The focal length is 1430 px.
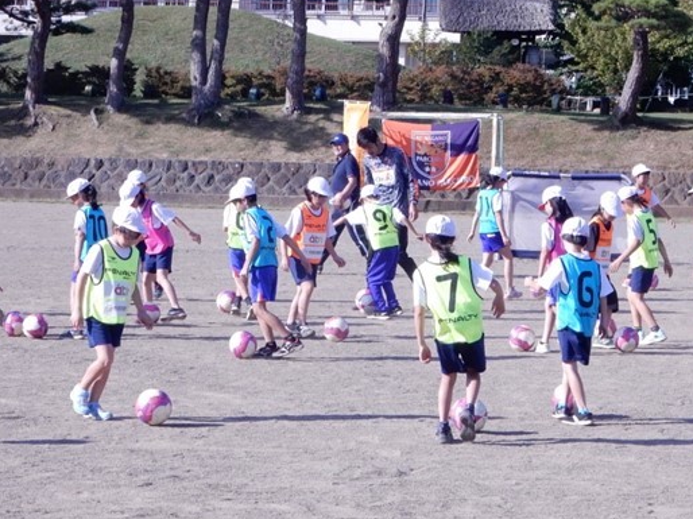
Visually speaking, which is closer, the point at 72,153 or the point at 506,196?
the point at 506,196

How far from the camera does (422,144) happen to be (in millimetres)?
34175

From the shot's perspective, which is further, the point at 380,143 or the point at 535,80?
the point at 535,80

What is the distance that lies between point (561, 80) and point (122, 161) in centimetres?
2001

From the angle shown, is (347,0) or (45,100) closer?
(45,100)

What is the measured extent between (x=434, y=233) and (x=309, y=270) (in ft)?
16.0

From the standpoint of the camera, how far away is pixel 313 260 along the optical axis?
15486 millimetres

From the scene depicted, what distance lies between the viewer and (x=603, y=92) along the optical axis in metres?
54.9

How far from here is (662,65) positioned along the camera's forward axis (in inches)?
2091

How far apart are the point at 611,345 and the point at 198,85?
29903 millimetres

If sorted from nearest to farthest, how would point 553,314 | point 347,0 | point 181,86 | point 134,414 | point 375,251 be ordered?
point 134,414 < point 553,314 < point 375,251 < point 181,86 < point 347,0

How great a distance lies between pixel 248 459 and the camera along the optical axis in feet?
31.0

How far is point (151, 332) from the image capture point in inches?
605

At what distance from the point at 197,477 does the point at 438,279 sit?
2.21 m

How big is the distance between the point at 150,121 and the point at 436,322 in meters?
34.1

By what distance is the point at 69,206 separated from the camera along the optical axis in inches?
1420

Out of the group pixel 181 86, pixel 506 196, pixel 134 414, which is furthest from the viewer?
pixel 181 86

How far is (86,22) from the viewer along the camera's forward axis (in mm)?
59226

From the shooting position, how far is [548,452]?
9.72 m

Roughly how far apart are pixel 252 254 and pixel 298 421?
10.4 feet

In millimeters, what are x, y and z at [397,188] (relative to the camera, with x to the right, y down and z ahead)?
(604, -854, 17066)

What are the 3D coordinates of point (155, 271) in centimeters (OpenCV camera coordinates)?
(-219, 14, 1646)

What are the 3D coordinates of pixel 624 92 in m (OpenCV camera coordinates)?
(8.08, -4.86, 41.27)
